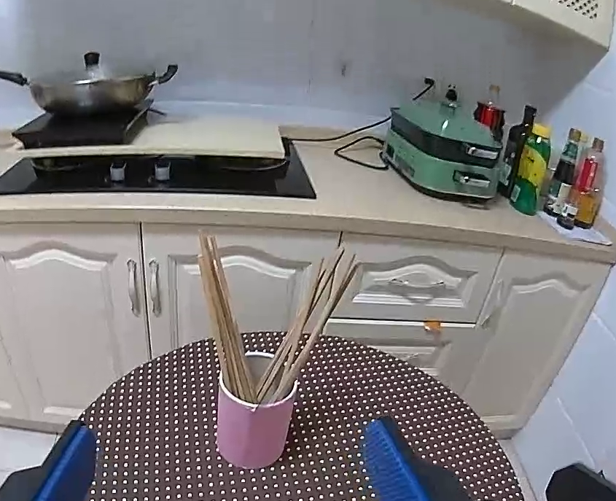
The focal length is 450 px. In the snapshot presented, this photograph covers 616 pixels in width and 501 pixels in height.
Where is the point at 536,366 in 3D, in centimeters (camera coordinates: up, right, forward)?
(-31.8, 69.9, 119.8)

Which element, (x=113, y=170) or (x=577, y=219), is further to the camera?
(x=577, y=219)

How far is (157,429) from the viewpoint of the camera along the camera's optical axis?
0.474 metres

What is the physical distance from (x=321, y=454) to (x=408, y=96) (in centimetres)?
116.0

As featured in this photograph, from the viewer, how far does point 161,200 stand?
0.846 metres

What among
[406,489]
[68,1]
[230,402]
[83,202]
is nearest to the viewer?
[406,489]

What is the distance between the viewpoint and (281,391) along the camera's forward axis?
443 mm

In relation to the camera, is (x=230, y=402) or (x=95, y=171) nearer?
(x=230, y=402)

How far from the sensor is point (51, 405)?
1051mm

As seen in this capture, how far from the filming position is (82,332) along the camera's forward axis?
941mm

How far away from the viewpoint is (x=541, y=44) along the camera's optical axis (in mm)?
1272

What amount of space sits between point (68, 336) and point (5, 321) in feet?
0.556

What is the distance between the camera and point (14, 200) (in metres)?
0.790

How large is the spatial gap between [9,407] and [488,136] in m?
1.493

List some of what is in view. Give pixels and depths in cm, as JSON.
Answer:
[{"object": "green appliance", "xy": [444, 149], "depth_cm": 100.2}, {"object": "pink cup", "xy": [256, 428], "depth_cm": 41.6}]

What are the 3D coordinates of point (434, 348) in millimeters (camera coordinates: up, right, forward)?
(-238, 327, 1098)

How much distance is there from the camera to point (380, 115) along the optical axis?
1361mm

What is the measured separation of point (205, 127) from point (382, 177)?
46.0cm
